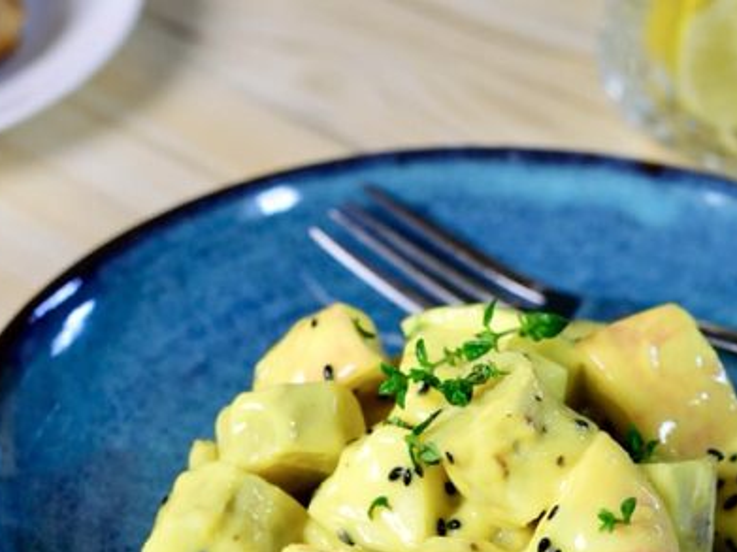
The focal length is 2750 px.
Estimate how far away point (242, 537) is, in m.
0.503
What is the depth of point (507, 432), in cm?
48.9
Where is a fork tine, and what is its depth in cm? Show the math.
Pixel: (464, 253)
Edges: (364, 189), (545, 304)
Apparent size = √((545 − 364)² + (304 − 189)²) = 214 px
Real size ≈ 4.7 cm
Distance from the camera = focal length × real size ÷ apparent size = 2750 × 4.7 ÷ 214 = 60.4 cm
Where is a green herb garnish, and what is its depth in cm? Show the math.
Pixel: (464, 357)
Edges: (379, 394), (564, 317)
Apparent size = √((564 − 379)² + (394 − 317)²) = 200 px
Real size ≈ 3.7 cm
Distance from the camera = focal length × real size ÷ apparent size = 2750 × 3.7 ÷ 200 = 50.9 cm
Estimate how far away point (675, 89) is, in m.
0.664
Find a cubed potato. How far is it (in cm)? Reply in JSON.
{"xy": [615, 547], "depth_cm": 47.8}
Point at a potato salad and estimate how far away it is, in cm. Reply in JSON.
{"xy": [485, 524], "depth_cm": 50.0}
